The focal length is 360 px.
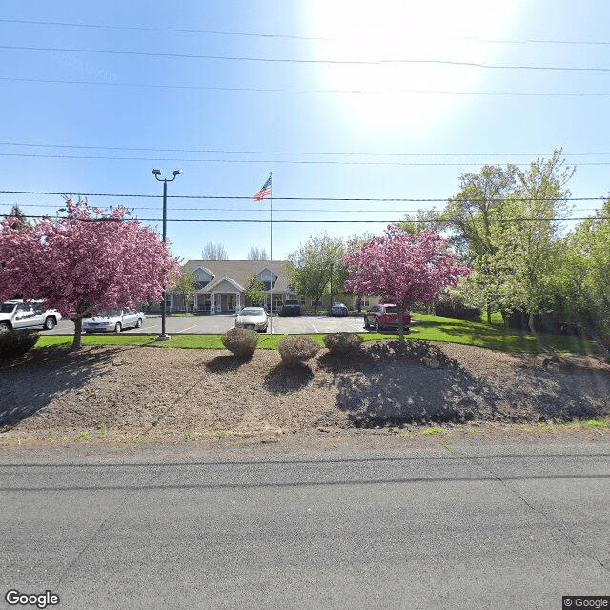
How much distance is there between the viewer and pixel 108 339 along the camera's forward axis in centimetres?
1462

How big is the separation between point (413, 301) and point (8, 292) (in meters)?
12.6

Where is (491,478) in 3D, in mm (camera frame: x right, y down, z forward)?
(2527, 2359, 4930)

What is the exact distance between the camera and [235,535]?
3.58 meters

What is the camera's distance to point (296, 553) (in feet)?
10.9

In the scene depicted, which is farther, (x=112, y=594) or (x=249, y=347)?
(x=249, y=347)

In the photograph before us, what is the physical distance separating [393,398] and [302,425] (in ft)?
8.60

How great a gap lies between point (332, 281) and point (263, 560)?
39.5 m

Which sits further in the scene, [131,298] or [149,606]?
[131,298]

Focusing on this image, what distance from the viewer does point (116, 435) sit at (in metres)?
7.43

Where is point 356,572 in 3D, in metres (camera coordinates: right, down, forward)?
(0.44, 2.25, 3.06)

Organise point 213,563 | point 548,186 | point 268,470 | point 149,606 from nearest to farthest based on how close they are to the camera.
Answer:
point 149,606 → point 213,563 → point 268,470 → point 548,186

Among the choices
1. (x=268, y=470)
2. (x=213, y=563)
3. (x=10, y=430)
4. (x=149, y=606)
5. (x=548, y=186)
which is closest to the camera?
(x=149, y=606)

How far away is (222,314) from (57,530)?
36.4 meters

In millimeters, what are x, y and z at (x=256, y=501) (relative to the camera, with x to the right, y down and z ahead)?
(-566, 2316, 4277)

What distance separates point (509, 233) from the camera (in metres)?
14.2

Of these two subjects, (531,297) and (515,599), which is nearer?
(515,599)

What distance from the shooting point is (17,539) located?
3484 mm

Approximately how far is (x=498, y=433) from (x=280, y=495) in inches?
206

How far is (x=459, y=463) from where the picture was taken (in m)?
5.54

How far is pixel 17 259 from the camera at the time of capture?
10.3 metres

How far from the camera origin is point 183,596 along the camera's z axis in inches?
110

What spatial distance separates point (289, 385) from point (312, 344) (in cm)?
149
